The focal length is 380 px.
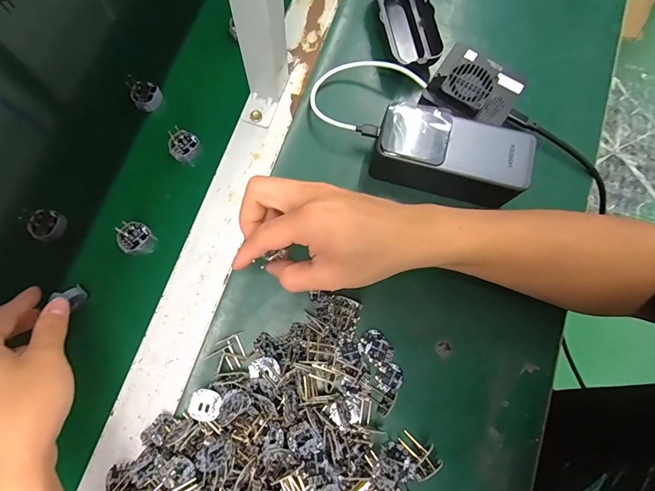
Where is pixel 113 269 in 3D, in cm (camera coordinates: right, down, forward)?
(-20.0, 2.3, 34.5)

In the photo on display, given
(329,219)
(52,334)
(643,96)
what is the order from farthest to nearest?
1. (643,96)
2. (52,334)
3. (329,219)

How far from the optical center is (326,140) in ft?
1.199

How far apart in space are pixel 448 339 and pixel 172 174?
0.305 metres

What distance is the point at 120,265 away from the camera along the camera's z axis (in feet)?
1.141

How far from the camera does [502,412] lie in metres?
0.322

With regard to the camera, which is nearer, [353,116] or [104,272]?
[104,272]

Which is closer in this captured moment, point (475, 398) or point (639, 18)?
point (475, 398)

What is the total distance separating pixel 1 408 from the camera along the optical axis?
217mm

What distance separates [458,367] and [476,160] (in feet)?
0.581

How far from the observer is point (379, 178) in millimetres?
363

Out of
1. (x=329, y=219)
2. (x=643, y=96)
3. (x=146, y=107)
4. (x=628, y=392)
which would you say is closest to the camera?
(x=329, y=219)

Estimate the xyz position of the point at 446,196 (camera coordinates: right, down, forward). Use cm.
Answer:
(11.1, -4.6, 35.5)

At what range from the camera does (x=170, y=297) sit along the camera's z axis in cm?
32.8

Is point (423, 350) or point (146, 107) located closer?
point (423, 350)

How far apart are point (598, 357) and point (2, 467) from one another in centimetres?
77.7

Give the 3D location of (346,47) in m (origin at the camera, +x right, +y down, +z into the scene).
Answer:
(0.019, -0.207, 0.393)

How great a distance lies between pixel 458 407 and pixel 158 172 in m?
0.350

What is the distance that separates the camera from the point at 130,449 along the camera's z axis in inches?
11.85

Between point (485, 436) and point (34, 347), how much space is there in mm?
353

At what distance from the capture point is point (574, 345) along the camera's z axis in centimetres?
66.4

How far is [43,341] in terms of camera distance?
0.264 metres

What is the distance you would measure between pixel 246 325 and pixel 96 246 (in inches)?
6.20
